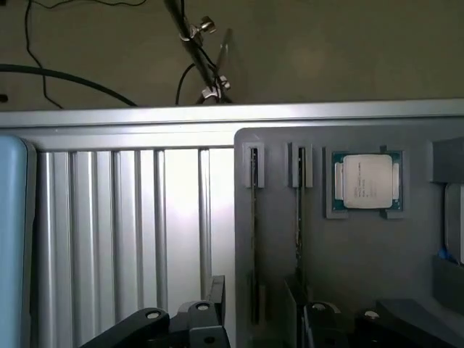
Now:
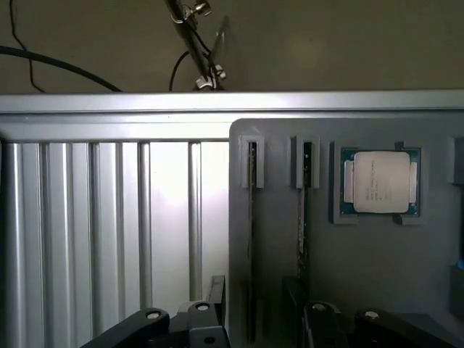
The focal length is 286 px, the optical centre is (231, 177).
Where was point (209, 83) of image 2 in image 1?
[214, 93]
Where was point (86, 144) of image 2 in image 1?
[109, 152]
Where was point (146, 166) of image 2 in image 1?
[161, 171]
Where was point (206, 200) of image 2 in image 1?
[215, 200]
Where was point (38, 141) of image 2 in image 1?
[67, 150]
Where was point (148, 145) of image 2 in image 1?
[163, 152]
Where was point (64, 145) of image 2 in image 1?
[89, 153]
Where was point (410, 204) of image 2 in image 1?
[394, 200]
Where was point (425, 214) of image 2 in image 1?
[407, 208]
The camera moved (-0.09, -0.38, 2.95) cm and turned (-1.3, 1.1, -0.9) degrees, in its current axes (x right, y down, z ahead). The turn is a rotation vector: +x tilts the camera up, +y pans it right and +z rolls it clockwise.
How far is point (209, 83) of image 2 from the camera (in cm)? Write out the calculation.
Match in image 1: (214, 93)
Lens distortion: small
With the camera's turn undone = (214, 93) rotated by (1.3, -1.1, 0.9) degrees = (210, 85)
Parallax in y = 85 - 83 = 2 px, too small to triangulate
Depth ~ 67.0 cm
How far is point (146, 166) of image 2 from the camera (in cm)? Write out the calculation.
Match in image 1: (161, 171)
Lens distortion: small
With the camera's turn undone = (161, 171) rotated by (1.3, -1.1, 0.9) degrees = (155, 163)
Parallax in x = 155 - 146 = 9 px, too small to triangulate
Depth ~ 22.2 cm
